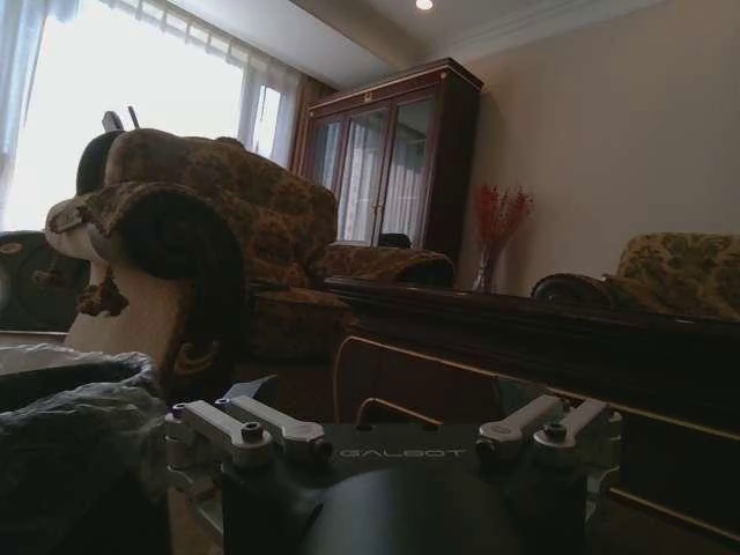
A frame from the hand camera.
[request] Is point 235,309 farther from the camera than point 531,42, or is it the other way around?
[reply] point 531,42
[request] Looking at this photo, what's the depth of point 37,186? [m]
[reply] 2.89
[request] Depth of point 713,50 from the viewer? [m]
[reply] 2.25
